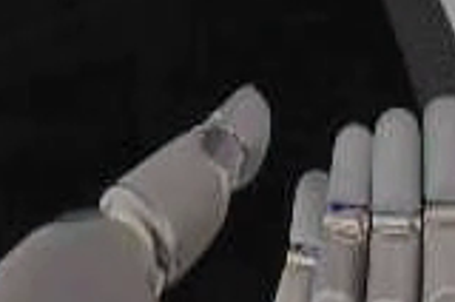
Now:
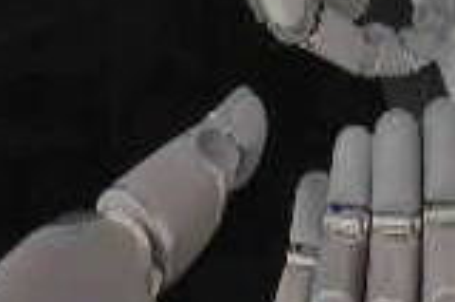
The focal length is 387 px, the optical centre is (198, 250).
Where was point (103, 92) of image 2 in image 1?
[131, 86]
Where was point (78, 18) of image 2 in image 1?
[103, 13]
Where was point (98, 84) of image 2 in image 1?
[125, 77]
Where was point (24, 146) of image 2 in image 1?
[53, 140]
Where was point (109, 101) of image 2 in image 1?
[137, 94]
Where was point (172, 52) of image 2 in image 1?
[198, 46]
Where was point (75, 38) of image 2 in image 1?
[101, 33]
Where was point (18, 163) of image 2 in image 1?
[48, 157]
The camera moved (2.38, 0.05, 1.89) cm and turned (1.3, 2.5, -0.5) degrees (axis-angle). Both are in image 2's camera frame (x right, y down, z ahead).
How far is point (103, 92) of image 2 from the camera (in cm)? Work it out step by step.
In image 1: (131, 86)
Lens distortion: too large to triangulate
Estimated depth ≈ 79.0 cm
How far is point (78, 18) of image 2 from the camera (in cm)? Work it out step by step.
In image 1: (103, 13)
Lens distortion: too large to triangulate
Estimated depth ≈ 88.2 cm
